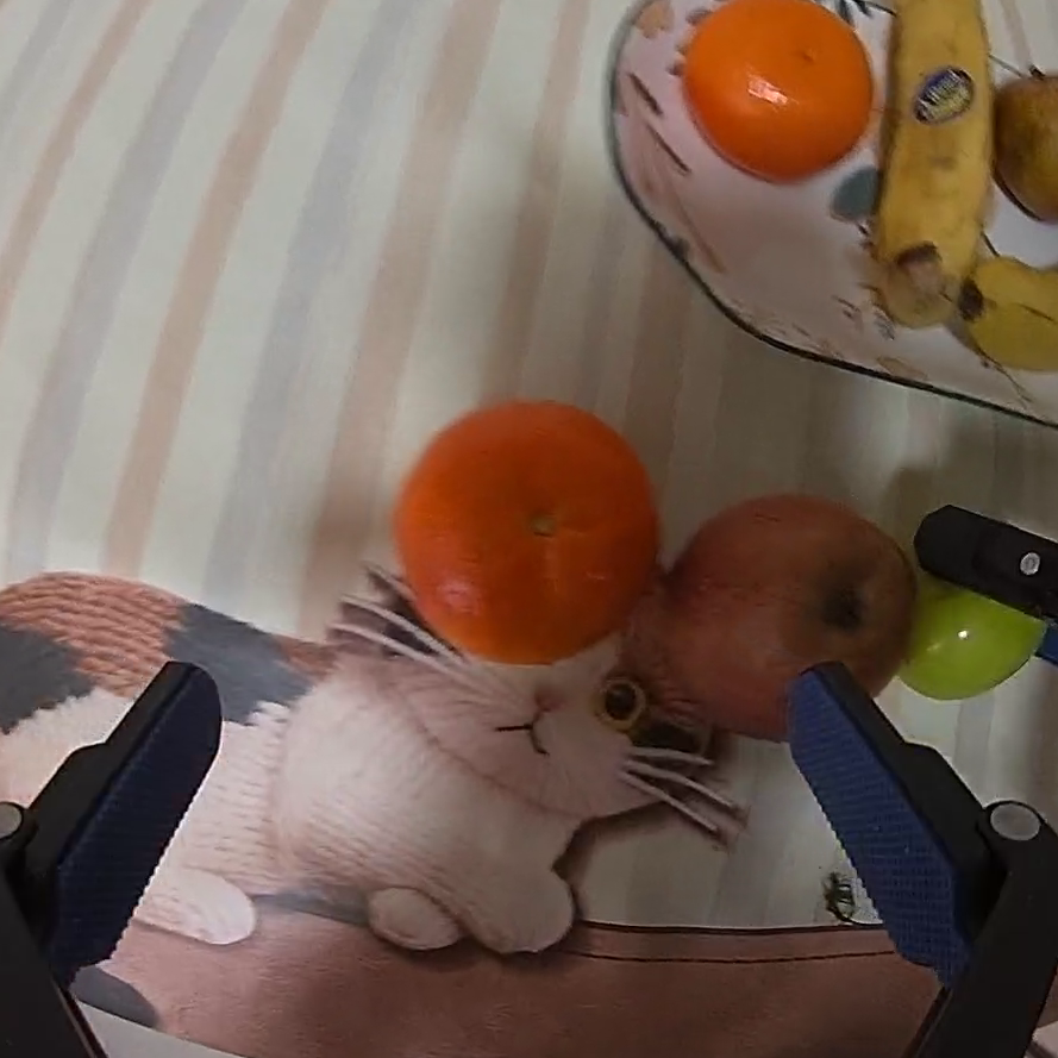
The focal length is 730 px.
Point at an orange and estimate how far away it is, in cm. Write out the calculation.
Location: (525, 512)
Edges: (404, 573), (651, 490)
Size in the image = √((651 - 404)² + (573 - 490)²) = 261 px
Physical size ≈ 6.1 cm
Distance = focal length × physical size / size in the image = 730 × 6.1 / 261 = 17.1 cm
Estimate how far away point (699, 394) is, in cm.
21.7
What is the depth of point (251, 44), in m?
0.229
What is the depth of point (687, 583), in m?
0.174
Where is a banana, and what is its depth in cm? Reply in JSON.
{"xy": [947, 61], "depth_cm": 19.0}
